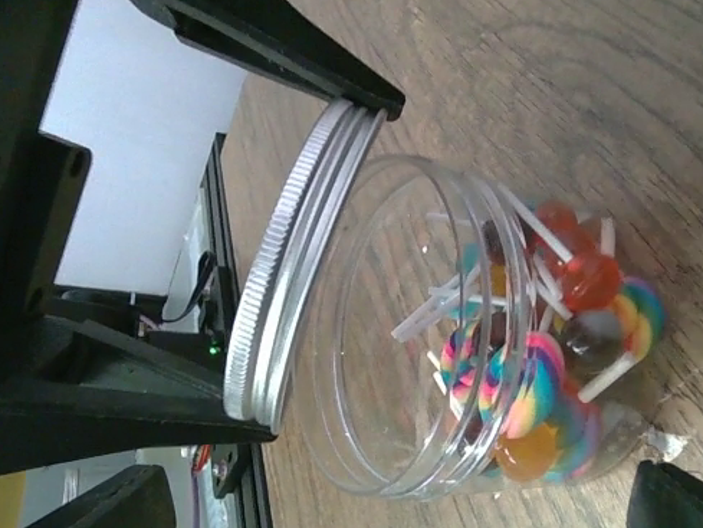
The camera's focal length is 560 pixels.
distant one of the spot at column 105, row 511, the spot at column 203, row 389 - the spot at column 203, row 389
the spot at column 413, row 522 depth estimate - 21.1 cm
the spot at column 640, row 468 distance to camera - 8.7 cm
